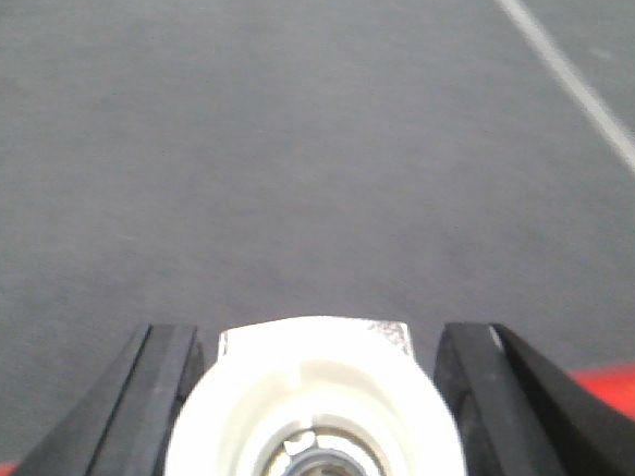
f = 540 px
further back: the surface at [24, 402] or the surface at [610, 197] - the surface at [610, 197]
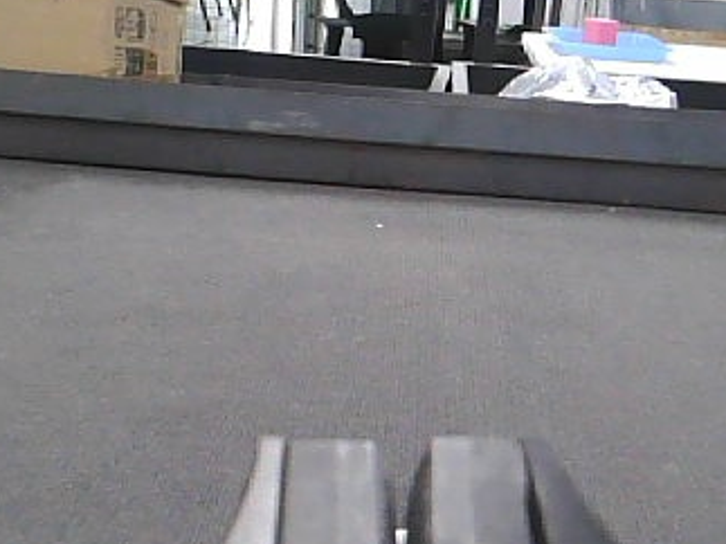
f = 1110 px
further back: the surface at [371, 147] or the surface at [176, 41] - the surface at [176, 41]
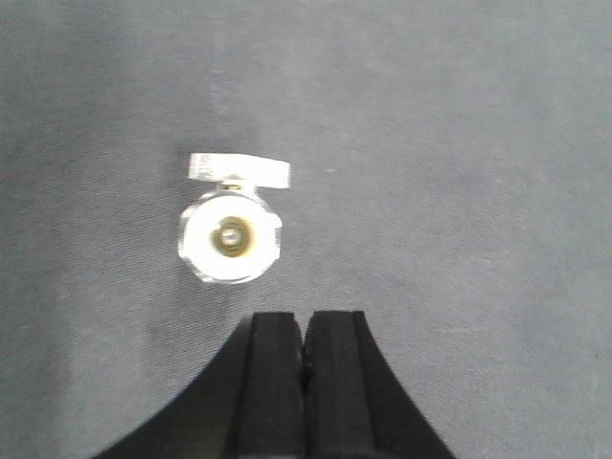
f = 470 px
further back: the surface at [65, 348] or the surface at [247, 209] - the surface at [65, 348]
